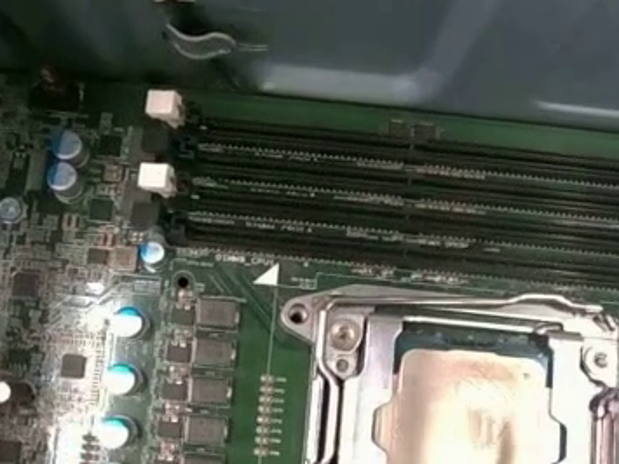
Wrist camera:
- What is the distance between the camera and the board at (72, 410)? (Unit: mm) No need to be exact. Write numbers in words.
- one hundred seventy-seven millimetres
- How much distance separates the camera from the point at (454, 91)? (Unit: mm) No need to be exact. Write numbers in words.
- one hundred ninety-eight millimetres
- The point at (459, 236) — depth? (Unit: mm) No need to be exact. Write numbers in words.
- one hundred ninety-six millimetres
